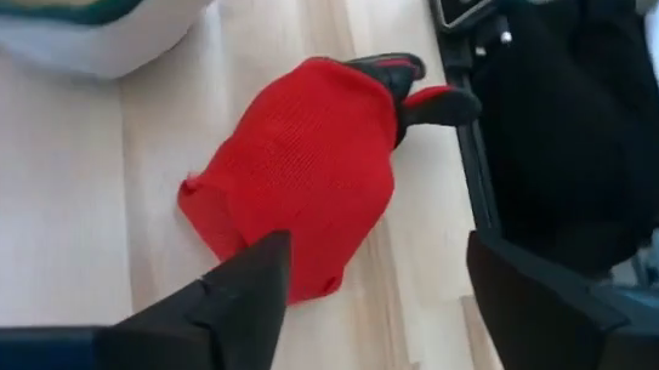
Which is at less depth: the red glove at pixel (300, 181) or the point at (233, 20)? -> red glove at pixel (300, 181)
Which is at less depth: the point at (7, 85) or the point at (212, 78)? -> point at (7, 85)
Which is at less depth: the point at (470, 357) or the point at (3, 117)? -> point at (3, 117)
Report the depth value at the point at (34, 132). [centimetres] Digits only. -> 15.6
How far away does the point at (26, 291) sit from the point where this was shot? [centimetres] Digits only. -> 14.6
I want to know how far the red glove at pixel (300, 181) is from the point at (470, 357). [centimetres] Digits only. -> 15.3
